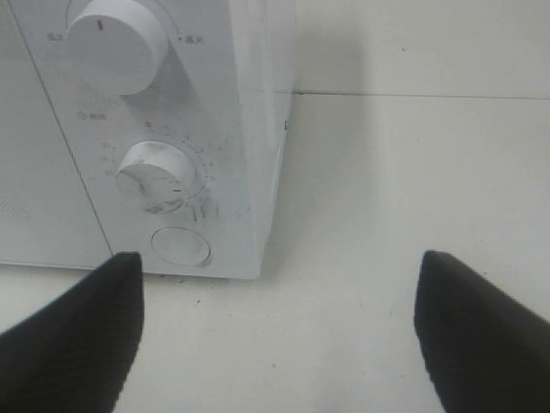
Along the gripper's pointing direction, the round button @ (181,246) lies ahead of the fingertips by 15.5 cm.
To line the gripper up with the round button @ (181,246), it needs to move 5.6 cm left.
